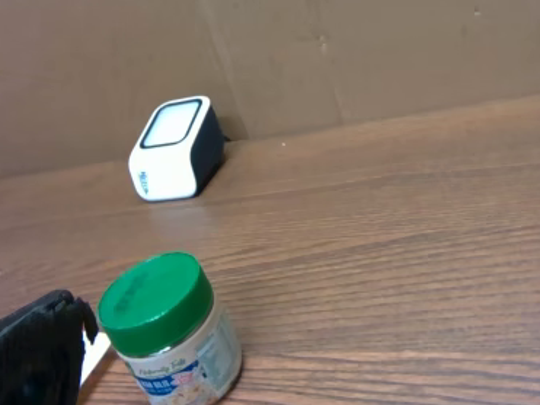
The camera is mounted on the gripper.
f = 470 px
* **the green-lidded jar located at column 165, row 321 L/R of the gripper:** left
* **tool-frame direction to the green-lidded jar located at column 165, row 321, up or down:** down
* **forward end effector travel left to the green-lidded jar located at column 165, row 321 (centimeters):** 13
